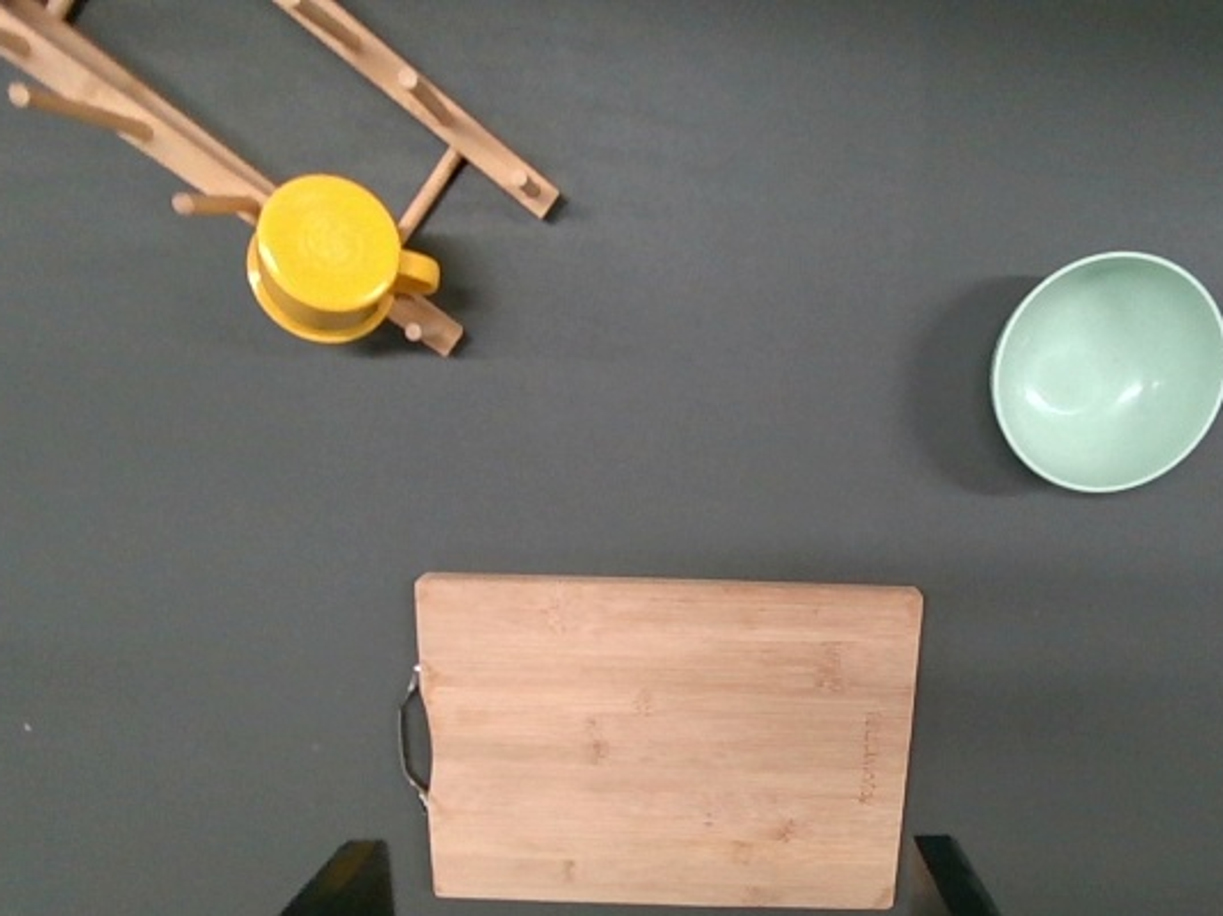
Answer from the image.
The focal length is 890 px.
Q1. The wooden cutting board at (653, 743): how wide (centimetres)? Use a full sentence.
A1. The breadth of the wooden cutting board at (653, 743) is about 32.7 centimetres.

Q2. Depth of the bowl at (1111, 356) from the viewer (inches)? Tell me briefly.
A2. The bowl at (1111, 356) is at a depth of 21.5 inches.

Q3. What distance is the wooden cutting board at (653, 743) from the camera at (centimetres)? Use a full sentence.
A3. Relative to the camera, the wooden cutting board at (653, 743) sits at a depth of 60.7 centimetres.

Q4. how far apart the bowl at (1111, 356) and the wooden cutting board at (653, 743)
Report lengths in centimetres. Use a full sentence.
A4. Going straight from the bowl at (1111, 356) to the wooden cutting board at (653, 743) covers 38.6 centimetres.

